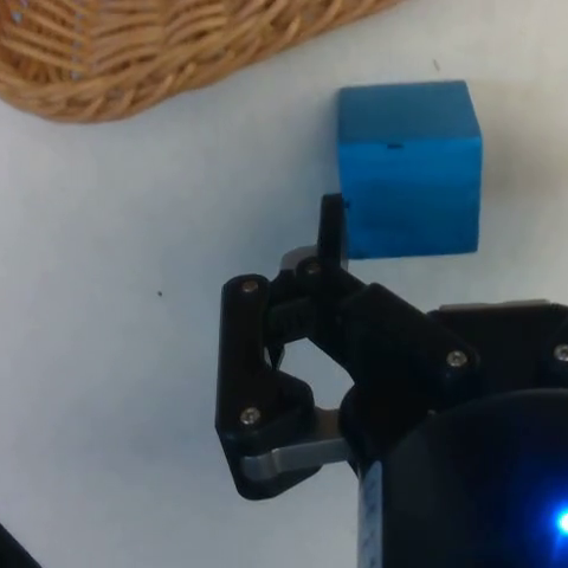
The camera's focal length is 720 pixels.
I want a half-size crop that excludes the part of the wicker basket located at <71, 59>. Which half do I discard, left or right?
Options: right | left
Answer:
left
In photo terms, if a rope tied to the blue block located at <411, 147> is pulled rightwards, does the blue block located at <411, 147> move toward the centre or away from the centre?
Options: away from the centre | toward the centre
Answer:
away from the centre
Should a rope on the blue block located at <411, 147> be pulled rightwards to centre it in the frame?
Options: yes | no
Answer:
no
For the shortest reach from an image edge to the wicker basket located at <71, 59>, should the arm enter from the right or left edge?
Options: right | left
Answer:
left
